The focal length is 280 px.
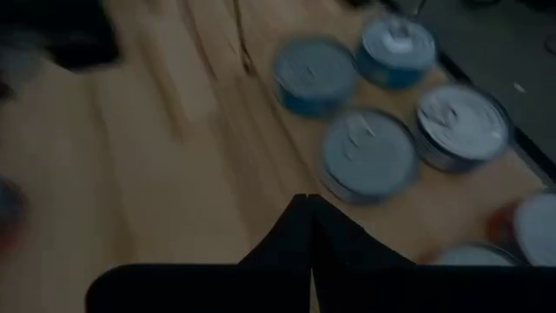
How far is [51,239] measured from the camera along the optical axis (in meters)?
0.28

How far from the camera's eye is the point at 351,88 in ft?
0.90

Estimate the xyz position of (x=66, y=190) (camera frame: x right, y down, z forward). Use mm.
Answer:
(-228, 35, 299)

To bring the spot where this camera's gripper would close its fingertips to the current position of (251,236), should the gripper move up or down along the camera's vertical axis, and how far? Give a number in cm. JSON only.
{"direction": "down", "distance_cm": 5.9}

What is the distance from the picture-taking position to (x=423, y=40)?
11.87 inches

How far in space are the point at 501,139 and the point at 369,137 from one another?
119mm

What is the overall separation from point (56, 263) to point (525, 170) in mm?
457

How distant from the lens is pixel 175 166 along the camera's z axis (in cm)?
31.4

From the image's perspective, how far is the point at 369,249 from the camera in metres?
0.06

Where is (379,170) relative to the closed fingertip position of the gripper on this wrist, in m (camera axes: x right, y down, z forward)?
(0.074, -0.007, 0.130)

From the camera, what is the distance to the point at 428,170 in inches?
10.70

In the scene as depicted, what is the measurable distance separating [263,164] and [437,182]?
0.18 m

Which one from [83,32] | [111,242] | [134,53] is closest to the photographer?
[83,32]

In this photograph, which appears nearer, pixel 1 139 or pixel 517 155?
pixel 517 155

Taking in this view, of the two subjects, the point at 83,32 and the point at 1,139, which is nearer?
the point at 83,32

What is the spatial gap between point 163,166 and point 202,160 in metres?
0.04

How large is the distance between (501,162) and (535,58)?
175.9cm

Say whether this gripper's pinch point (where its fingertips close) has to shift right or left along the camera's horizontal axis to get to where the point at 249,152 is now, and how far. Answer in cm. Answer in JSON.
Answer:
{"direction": "left", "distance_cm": 4.4}

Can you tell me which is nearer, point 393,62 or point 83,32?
point 83,32

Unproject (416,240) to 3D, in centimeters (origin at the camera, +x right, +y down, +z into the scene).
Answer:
(11.9, 7.2, 24.3)

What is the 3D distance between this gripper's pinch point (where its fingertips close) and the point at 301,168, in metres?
0.21

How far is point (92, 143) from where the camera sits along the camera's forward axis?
1.067ft

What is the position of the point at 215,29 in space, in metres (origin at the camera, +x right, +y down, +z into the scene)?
(-0.095, -0.190, 0.415)

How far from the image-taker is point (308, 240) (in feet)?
0.23

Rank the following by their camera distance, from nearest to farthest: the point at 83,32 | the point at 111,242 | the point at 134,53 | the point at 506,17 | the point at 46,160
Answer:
the point at 83,32
the point at 111,242
the point at 46,160
the point at 134,53
the point at 506,17

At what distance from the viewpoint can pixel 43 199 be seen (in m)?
0.29

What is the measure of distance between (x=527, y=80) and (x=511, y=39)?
300 mm
